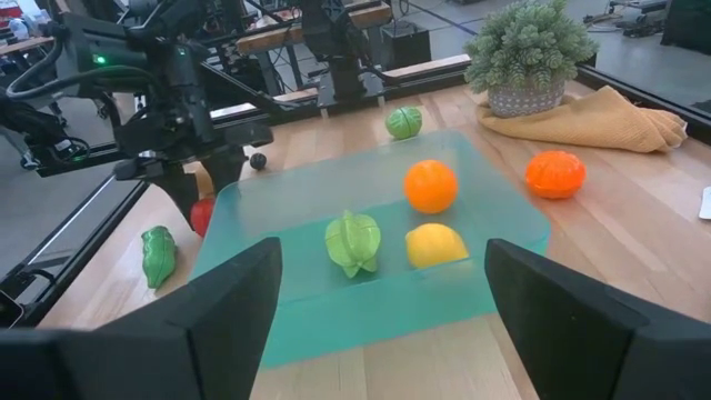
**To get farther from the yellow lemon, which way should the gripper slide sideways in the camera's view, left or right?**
Left.

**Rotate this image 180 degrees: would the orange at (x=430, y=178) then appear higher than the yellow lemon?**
No.

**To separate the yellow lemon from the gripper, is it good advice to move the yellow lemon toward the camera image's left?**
No.

